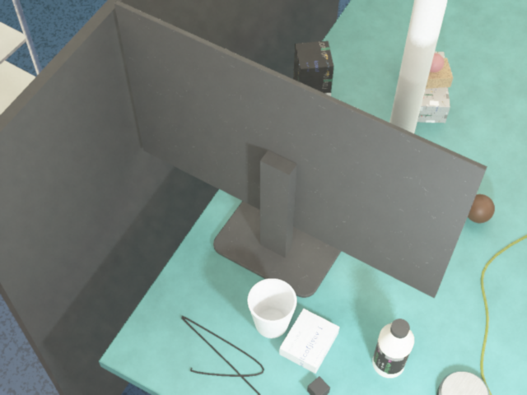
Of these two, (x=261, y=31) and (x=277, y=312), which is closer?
(x=277, y=312)

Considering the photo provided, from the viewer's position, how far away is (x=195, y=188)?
1952 millimetres

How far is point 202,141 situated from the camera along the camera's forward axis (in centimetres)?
142.7

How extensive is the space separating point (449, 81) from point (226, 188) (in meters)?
0.540

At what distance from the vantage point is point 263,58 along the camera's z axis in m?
2.010

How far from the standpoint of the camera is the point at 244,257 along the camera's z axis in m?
1.527

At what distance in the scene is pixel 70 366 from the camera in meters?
1.713

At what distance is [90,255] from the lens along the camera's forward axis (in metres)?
1.580

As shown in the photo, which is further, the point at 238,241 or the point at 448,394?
the point at 238,241

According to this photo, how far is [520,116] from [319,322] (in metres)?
0.668

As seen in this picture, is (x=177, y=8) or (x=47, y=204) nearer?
(x=47, y=204)

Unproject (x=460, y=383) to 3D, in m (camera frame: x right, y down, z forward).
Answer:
(0.332, 0.314, 1.365)

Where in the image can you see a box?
(309, 341)

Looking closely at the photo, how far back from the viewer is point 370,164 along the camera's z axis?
1210 mm

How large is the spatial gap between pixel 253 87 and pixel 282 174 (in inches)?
6.33

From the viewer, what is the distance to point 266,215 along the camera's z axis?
1443mm

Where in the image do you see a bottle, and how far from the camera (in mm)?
(393, 348), 1318 mm

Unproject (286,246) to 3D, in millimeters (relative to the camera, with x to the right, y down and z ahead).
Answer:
(43, 91, 1500)

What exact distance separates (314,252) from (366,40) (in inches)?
22.78
